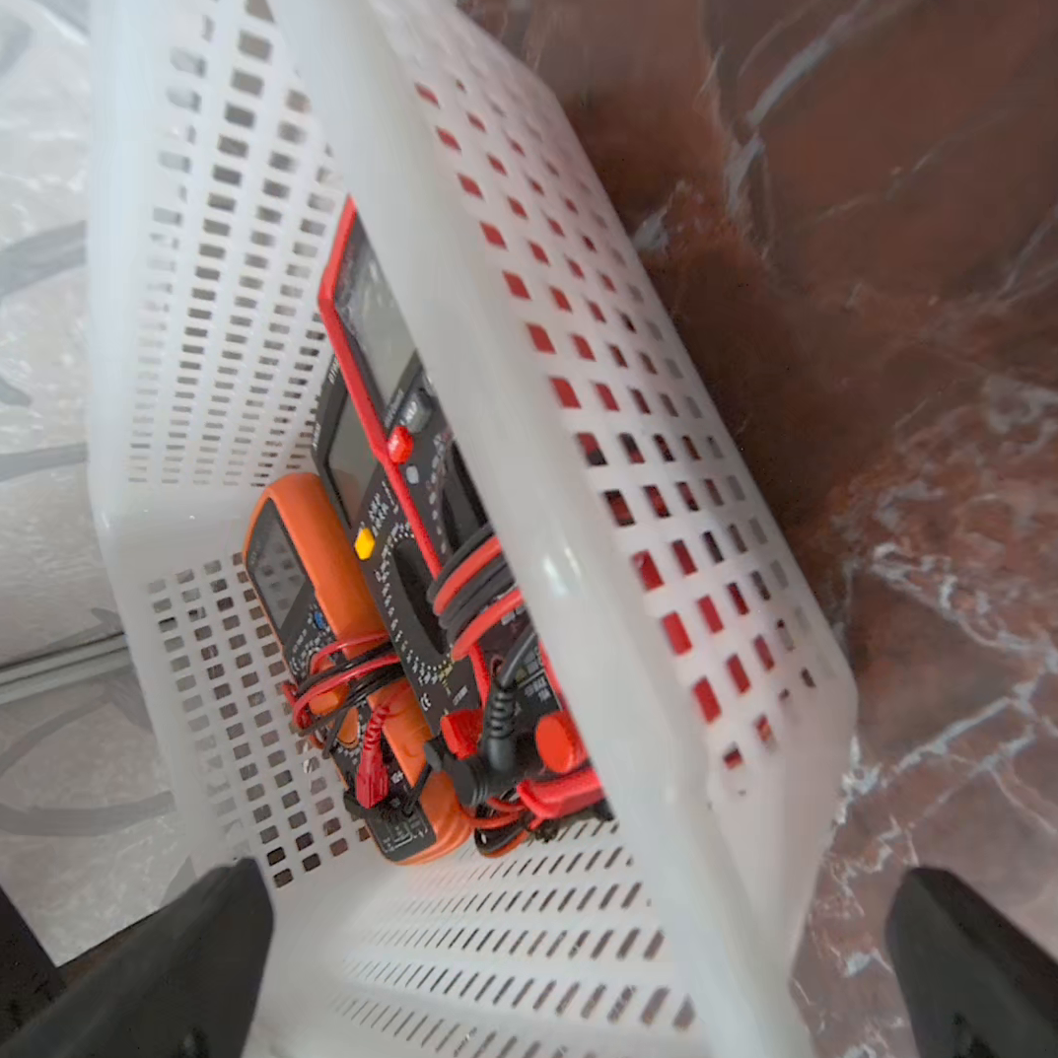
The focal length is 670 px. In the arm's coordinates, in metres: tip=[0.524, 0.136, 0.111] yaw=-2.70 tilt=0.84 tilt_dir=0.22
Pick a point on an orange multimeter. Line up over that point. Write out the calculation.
Orange multimeter: at (349, 694)
Where the gripper would land: (813, 712)
Error right in the image ≈ -0.189 m
Error up in the image ≈ -0.072 m (measured parallel to the ground, though from here the point appears above the landing spot)
Image right, in the arm's axes = (cos(yaw), sin(yaw)) = (cos(-2.70), sin(-2.70)) = (-0.904, -0.427)
Image up, in the arm's axes = (-sin(yaw), cos(yaw)) = (0.427, -0.904)
Move = error right × image right + error up × image up = -0.189 × (-0.904, -0.427) + (-0.072) × (0.427, -0.904) = (0.140, 0.146) m
Goal = tip + move = (0.524, 0.136) + (0.140, 0.146) = (0.664, 0.282) m
Distance to move = √(0.140² + 0.146²) = 0.202 m
Already lined up (within 0.02 m)? 0.202 ≥ 0.02, so no
